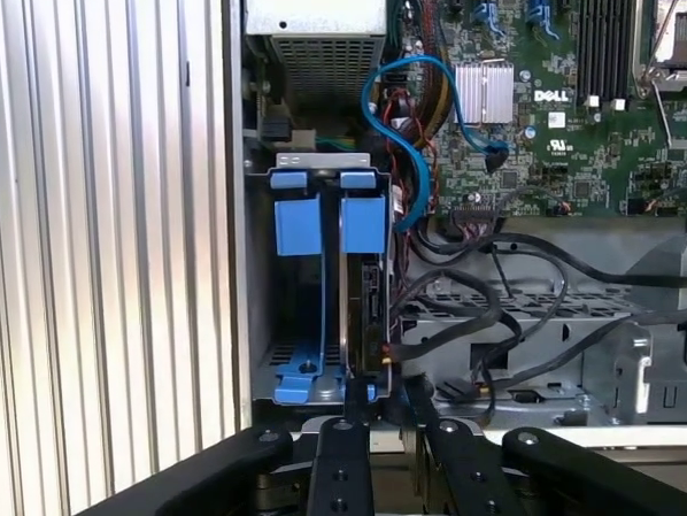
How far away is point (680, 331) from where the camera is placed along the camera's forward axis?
284mm

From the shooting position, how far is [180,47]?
35.5cm

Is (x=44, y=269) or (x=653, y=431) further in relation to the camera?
(x=44, y=269)

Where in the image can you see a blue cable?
(415, 155)

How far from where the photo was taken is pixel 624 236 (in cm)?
37.0

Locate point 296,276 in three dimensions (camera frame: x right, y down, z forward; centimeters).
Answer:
(-3.7, 1.5, 36.1)

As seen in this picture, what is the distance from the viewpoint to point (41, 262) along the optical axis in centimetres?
36.6

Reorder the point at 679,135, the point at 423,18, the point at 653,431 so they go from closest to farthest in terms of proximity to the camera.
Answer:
1. the point at 653,431
2. the point at 423,18
3. the point at 679,135

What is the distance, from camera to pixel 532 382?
0.928 ft

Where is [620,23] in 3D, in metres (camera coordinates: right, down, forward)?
(0.209, -0.176, 0.337)

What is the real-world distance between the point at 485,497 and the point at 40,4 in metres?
0.440

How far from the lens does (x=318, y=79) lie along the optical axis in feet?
0.876

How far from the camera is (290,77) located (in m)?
0.259

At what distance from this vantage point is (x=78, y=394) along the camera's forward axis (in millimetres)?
377

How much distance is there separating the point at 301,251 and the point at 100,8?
285 mm

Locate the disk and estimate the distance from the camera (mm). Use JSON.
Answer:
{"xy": [370, 303], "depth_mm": 227}

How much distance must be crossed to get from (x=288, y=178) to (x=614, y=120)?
0.280 meters

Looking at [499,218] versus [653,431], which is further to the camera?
[499,218]

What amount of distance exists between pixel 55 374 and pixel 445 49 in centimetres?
38.9
